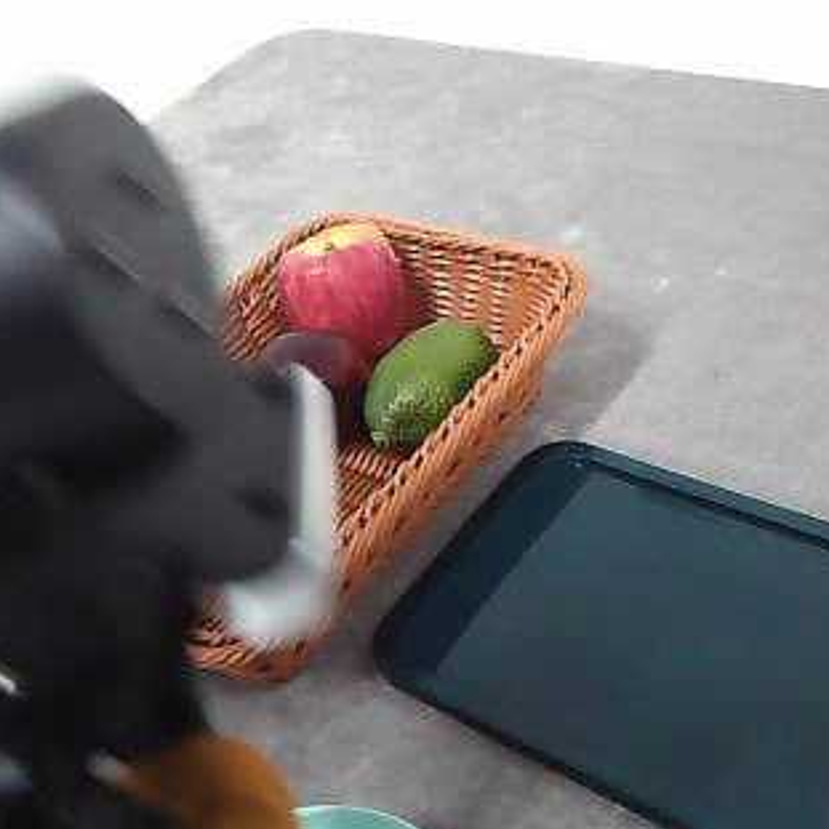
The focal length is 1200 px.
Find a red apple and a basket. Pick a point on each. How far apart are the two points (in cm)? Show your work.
Red apple: at (339, 281), depth ~ 62.3 cm
Basket: at (518, 289), depth ~ 62.6 cm
Difference in the image plane ~ 9.3 cm
Depth difference = 62.6 - 62.3 = 0.3 cm
Distance = sqrt(difference in the image plane**2 + depth difference**2) = sqrt(9.3**2 + 0.3**2) = 9.3 cm
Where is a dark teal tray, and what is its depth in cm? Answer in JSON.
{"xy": [689, 643], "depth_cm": 50.2}
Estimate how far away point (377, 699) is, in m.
0.52
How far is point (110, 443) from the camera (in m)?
0.22
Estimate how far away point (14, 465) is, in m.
0.22
